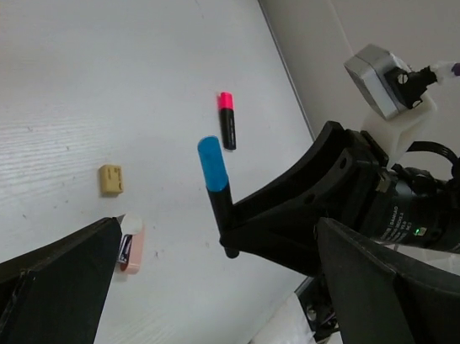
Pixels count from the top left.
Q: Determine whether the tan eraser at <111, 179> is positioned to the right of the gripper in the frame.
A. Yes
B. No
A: B
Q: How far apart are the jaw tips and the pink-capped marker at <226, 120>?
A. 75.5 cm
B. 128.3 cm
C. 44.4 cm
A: C
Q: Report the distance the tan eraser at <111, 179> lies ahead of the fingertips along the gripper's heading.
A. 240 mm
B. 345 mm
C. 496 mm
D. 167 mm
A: D
